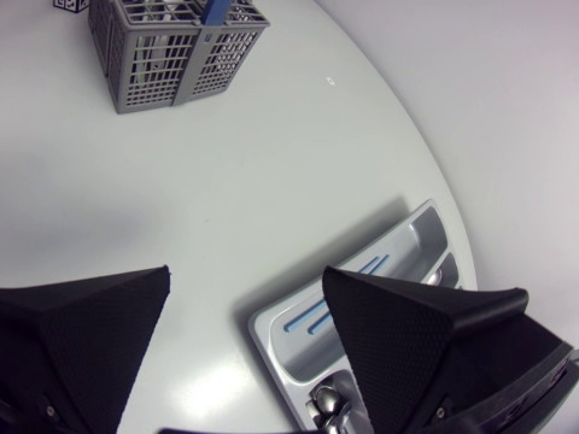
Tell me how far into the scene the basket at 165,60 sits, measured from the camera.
20 centimeters.
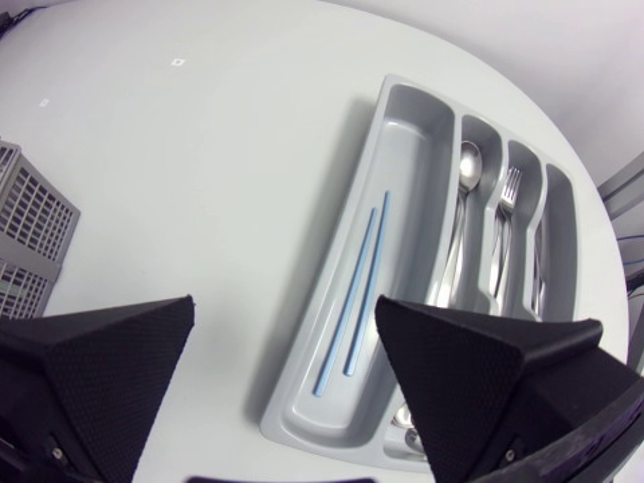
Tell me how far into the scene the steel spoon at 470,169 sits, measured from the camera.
31 centimeters.
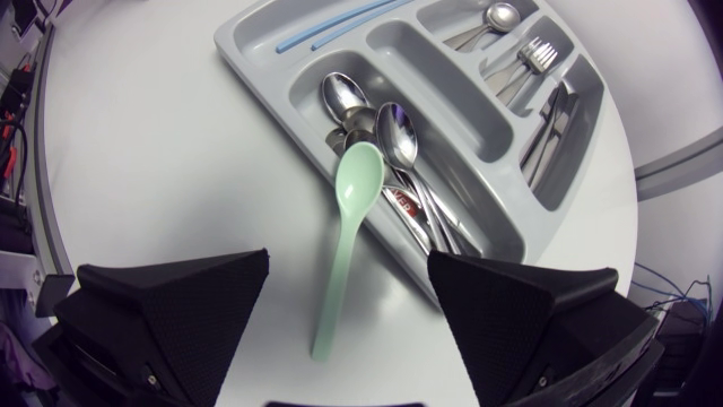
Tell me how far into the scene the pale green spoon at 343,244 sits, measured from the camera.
14 centimeters.
